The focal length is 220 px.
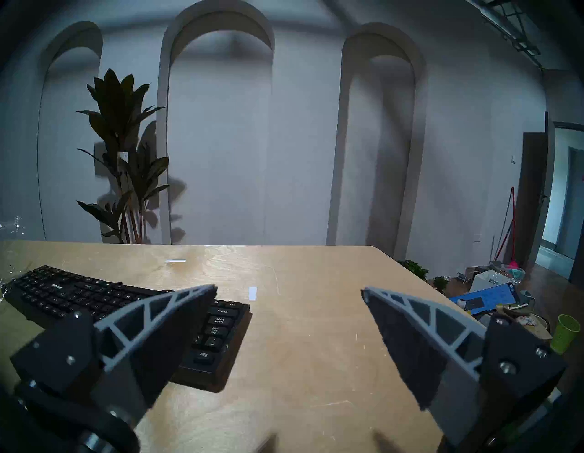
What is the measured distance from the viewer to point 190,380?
0.654 feet

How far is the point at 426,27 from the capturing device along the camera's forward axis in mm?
1566

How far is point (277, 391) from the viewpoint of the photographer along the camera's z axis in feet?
0.673

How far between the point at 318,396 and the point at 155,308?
20.3 centimetres

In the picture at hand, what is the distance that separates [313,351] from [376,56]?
7.738ft

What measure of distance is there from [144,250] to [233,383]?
435 millimetres

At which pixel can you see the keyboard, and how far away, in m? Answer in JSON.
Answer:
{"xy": [95, 293], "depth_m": 0.283}

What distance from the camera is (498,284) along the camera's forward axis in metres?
1.338

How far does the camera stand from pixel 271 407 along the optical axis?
187 millimetres

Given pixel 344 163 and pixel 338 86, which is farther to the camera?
pixel 344 163

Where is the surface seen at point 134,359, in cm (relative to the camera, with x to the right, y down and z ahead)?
(-4.5, 3.9, 5.6)

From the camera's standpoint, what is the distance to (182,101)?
63.56 inches

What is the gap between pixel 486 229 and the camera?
7.404 feet

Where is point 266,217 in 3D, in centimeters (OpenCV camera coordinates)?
(-17.9, -5.3, 176.6)

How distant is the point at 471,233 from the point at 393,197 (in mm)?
1053

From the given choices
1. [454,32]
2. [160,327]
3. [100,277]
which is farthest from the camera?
[454,32]

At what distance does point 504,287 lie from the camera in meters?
1.294

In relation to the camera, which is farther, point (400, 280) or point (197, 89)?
point (197, 89)
